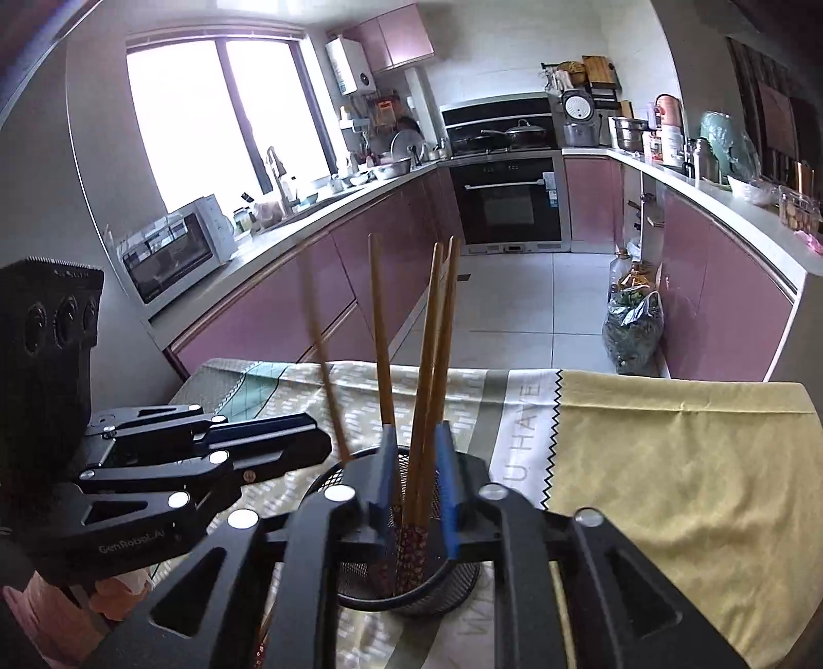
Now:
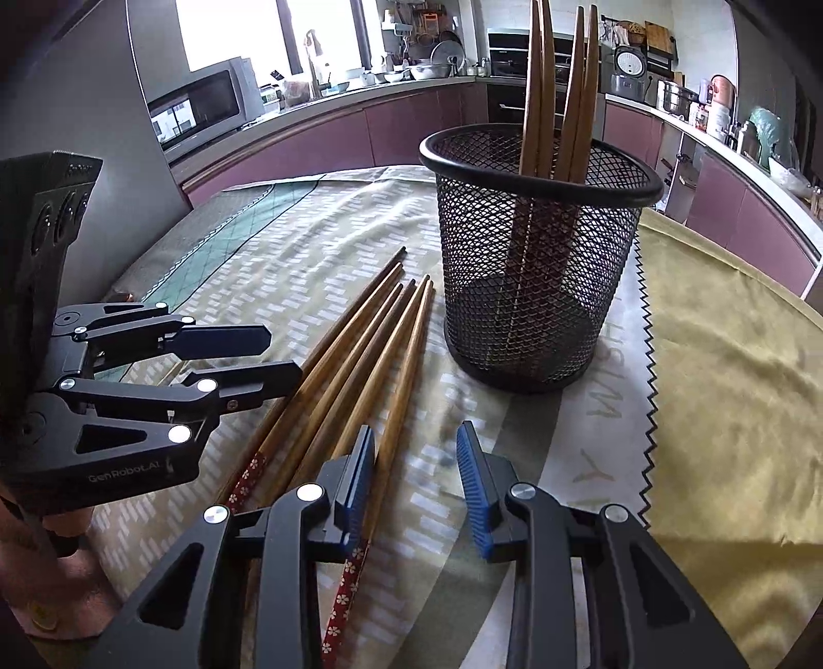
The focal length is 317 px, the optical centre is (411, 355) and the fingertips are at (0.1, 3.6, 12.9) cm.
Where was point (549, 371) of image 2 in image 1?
[437, 604]
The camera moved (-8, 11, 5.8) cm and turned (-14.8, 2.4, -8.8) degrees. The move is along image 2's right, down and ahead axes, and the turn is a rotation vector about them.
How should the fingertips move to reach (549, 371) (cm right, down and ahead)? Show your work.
Match in image 1: (437, 604)
Lens distortion: too large to triangulate
Depth ≈ 12.7 cm
Right of the camera ≈ 5.9 cm
Down from the camera ≈ 0.7 cm
Offset = (right, down, depth) − fingertips = (5.9, 0.7, 12.7) − (0.1, 3.6, 12.9) = (5.8, -2.9, -0.2) cm
Would closing now pinch that exact spot? no
